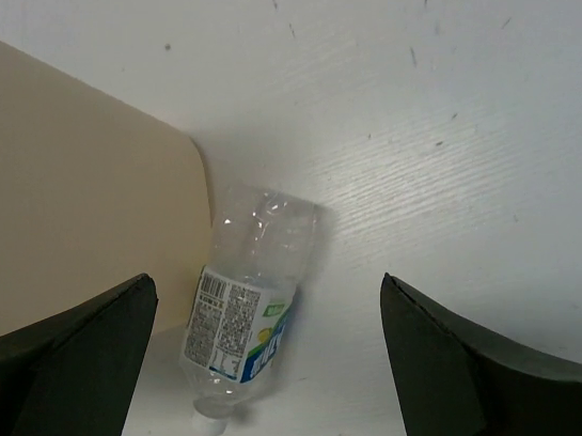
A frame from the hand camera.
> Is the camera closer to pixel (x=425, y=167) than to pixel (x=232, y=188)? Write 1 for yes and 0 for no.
1
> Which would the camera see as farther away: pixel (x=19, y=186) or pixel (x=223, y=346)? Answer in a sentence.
It would be pixel (x=223, y=346).
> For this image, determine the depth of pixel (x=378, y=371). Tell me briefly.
Around 31.1 centimeters.
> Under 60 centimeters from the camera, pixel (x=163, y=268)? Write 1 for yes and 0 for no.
1
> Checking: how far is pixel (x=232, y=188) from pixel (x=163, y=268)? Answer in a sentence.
It comes to 10.1 centimeters.
